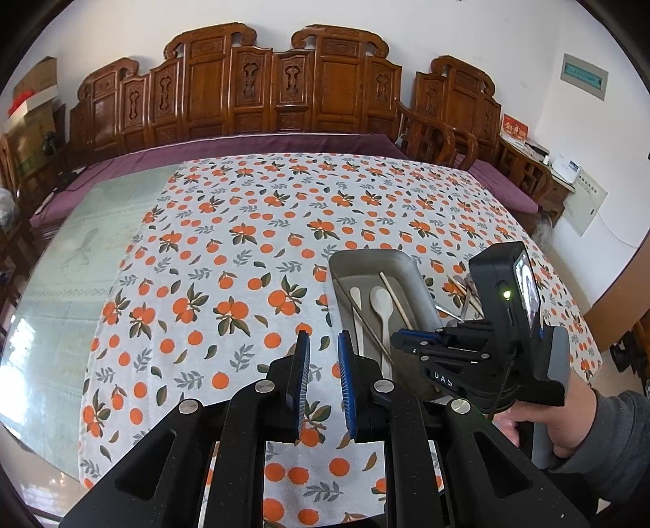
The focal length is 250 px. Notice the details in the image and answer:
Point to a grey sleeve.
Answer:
(618, 443)

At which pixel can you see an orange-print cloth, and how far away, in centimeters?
(244, 228), 42.8 centimeters

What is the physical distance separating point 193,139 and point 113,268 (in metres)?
1.088

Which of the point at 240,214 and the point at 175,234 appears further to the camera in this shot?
the point at 240,214

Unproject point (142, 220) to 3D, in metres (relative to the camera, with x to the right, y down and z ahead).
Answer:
(-0.392, -0.121, 0.425)

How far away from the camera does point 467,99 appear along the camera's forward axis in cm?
109.8

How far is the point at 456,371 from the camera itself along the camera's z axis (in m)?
0.168

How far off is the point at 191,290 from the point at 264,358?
154 millimetres

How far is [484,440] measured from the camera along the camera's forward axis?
1.96 inches

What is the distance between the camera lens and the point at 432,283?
1.265 feet

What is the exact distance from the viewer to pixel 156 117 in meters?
0.942

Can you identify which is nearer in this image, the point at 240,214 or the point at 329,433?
the point at 329,433

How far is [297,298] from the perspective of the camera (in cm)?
33.9

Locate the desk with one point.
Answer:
(81, 260)

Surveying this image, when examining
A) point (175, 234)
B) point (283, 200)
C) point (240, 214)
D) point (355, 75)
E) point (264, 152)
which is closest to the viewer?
point (175, 234)

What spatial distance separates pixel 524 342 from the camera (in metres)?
0.125

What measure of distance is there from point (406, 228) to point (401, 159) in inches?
28.96

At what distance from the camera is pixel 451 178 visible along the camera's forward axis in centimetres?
70.4

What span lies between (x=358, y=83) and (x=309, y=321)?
1.332m

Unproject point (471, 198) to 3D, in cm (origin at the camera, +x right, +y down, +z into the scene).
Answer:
(43.8, -23.2, 62.8)
